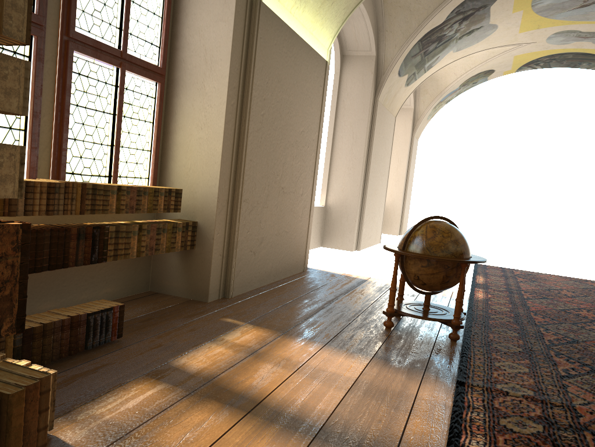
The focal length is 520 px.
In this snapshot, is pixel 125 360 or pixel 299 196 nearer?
pixel 125 360

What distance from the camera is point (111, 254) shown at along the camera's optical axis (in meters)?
5.19

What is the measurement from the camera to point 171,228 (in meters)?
6.12

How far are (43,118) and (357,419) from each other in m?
3.99

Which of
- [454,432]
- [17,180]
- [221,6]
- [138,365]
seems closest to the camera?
[17,180]

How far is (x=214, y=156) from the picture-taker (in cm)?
656

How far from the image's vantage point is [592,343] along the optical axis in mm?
6628

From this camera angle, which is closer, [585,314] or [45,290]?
[45,290]

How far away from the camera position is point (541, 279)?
12.4m

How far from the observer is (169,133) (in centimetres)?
676

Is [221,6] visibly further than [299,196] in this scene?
No

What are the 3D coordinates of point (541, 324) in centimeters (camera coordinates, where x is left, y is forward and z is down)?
(-353, 744, 131)

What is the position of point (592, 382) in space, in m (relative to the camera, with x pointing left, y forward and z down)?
(-2.90, 5.06, 1.46)

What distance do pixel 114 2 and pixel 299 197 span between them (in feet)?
14.8

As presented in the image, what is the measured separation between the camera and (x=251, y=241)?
7.50 metres

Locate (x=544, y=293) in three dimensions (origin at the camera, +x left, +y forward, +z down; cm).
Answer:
(-495, 1034, 119)

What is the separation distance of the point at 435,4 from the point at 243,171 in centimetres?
833

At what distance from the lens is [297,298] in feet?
24.6

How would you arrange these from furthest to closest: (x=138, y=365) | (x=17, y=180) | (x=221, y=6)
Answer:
(x=221, y=6), (x=138, y=365), (x=17, y=180)

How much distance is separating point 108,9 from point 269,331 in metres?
3.91

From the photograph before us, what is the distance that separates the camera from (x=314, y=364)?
4.82 meters

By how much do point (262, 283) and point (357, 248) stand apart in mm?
6715

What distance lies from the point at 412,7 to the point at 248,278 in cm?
877
